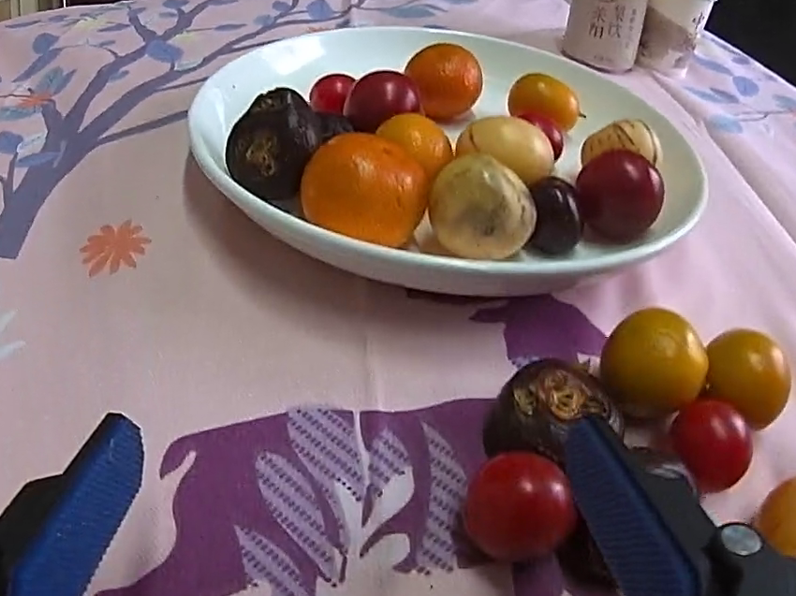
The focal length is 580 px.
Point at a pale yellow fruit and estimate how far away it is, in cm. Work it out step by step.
Pixel: (483, 214)
Edge pixels: (429, 206), (535, 206)
Size in pixels = 535 - 429 = 106 px
Real size ≈ 3.9 cm
Distance = focal length * real size / size in pixels = 580 * 3.9 / 106 = 21.3 cm
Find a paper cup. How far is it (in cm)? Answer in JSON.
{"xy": [681, 7], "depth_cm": 39.0}
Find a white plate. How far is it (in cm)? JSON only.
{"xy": [359, 50], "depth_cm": 35.6}
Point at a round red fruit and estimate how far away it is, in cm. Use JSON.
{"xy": [520, 501], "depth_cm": 13.2}
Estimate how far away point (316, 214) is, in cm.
20.5
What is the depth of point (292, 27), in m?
0.44
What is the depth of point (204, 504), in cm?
15.2
